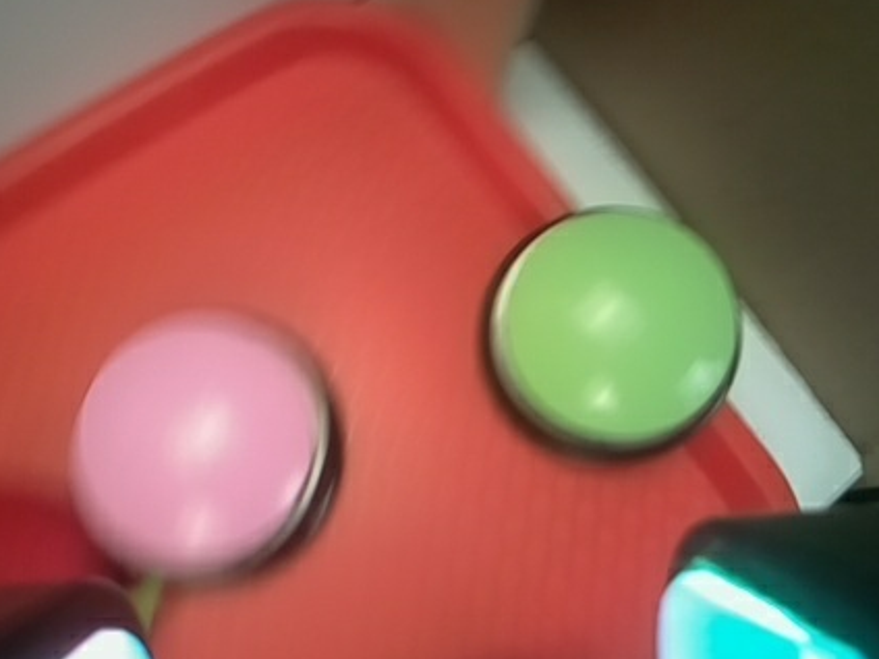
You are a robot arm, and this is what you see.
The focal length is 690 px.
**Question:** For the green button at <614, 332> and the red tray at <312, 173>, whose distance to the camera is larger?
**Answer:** red tray

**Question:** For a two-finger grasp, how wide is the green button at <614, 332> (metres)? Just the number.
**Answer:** 0.077

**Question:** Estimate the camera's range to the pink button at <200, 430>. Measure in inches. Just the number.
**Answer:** 8.0

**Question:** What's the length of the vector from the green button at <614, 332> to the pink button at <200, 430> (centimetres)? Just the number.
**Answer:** 12.9

